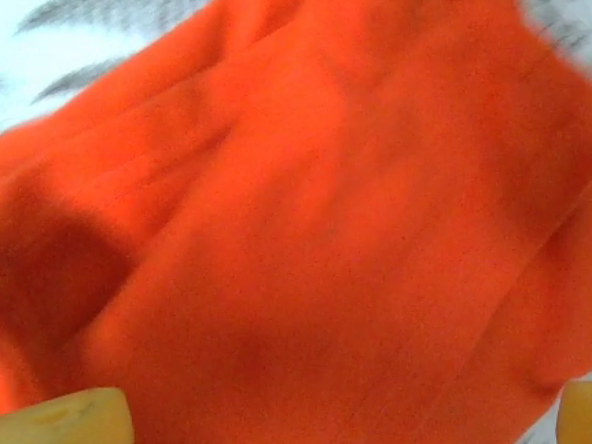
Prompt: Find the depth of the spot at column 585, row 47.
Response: 214 mm

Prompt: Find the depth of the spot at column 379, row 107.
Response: 153 mm

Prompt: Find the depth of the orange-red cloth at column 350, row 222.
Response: 147 mm

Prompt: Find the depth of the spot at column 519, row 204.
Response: 167 mm

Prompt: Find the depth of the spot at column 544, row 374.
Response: 178 mm

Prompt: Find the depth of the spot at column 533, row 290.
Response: 172 mm

